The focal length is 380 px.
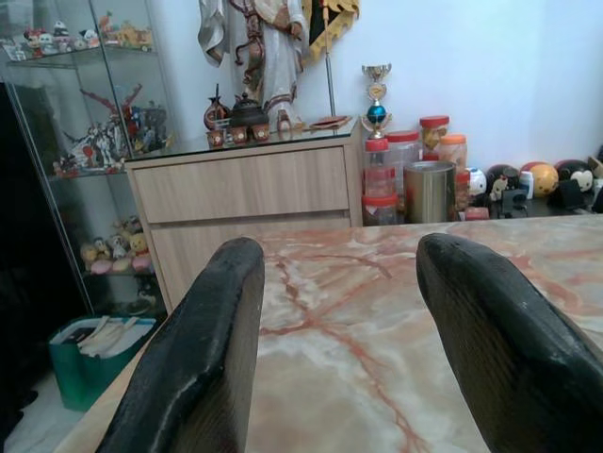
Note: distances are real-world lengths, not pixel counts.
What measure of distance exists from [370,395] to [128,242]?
1.364 meters

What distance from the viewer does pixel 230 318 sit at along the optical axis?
6.5cm

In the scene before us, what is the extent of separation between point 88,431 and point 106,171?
1.118 meters

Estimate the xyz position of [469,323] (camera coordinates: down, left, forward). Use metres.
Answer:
(0.020, -0.034, 0.075)

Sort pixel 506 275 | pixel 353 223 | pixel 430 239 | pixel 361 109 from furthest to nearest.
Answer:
pixel 361 109
pixel 353 223
pixel 430 239
pixel 506 275

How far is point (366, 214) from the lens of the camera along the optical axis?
43.14 inches

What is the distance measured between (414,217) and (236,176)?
0.533 meters

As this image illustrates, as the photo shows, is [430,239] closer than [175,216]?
Yes

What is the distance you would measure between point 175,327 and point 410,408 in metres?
0.322

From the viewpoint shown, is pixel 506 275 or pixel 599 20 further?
pixel 599 20

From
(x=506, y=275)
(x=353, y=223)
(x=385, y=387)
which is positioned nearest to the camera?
(x=506, y=275)

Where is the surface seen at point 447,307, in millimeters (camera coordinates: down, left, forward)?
(20, -34, 87)

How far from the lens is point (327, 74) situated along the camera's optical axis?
132.9 cm

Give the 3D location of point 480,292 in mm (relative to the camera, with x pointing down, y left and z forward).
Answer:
(13, -34, 72)

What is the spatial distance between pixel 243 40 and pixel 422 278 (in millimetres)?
1132

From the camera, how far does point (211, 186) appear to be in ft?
3.071

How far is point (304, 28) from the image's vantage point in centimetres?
113.3

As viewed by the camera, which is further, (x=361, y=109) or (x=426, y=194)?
(x=361, y=109)

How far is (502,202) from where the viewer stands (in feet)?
3.909

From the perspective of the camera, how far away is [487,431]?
74mm

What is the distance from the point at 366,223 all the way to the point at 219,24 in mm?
707

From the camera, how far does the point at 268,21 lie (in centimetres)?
107.4

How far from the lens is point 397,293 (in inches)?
19.90
